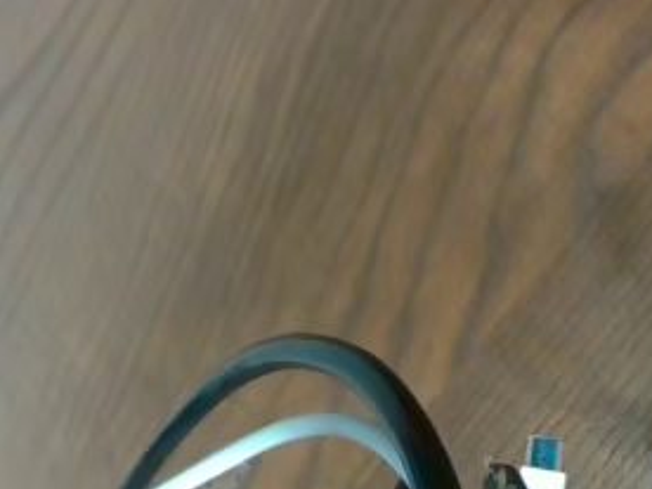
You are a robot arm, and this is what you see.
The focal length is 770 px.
**Along the viewing direction, how far away is the spot at pixel (327, 152) (cm)?**
28.0 cm

**Say the depth of the spot at pixel (572, 211). Measure in cm.**
22.6 cm

**Is the spot at pixel (648, 213) farther from the camera than the spot at pixel (239, 471), or is it the other way around?**
the spot at pixel (239, 471)

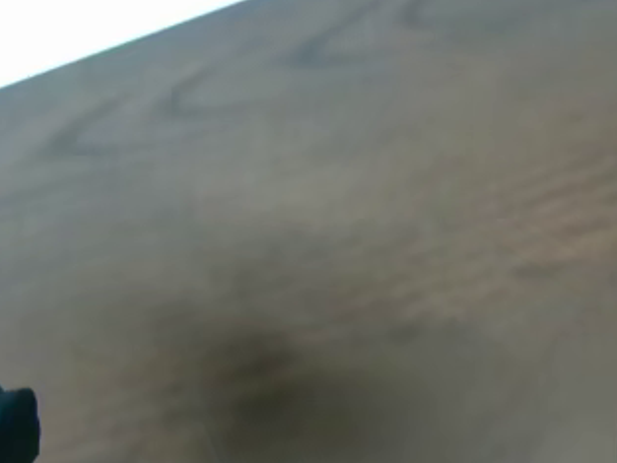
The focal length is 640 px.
**Along the viewing direction, how far away is the spot at pixel (62, 95) (cm)?**
50.8 cm

**Say the depth of the spot at pixel (440, 237). Measure in cm.**
38.3 cm

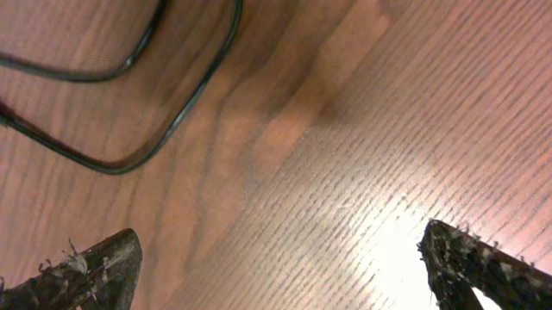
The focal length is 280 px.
**Along the viewing direction, how far away is the spot at pixel (455, 275) (cm)?**
7.6 cm

**Say the depth of the spot at pixel (211, 208). Measure in cm.**
16.3 cm

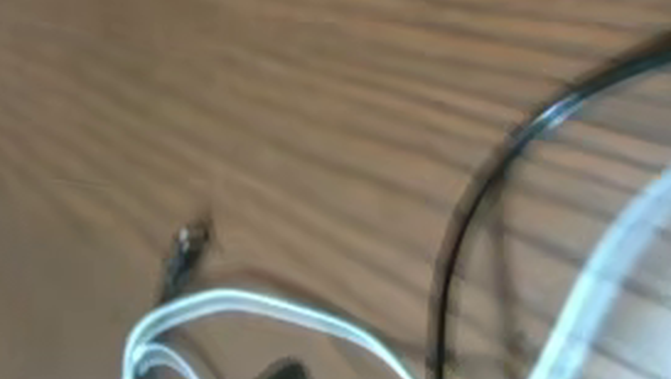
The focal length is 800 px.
**Along the viewing direction, how far away is the spot at pixel (448, 291) (cm)?**
21.2 cm

**Say the depth of the spot at pixel (458, 363). Measure in cm.**
21.5 cm

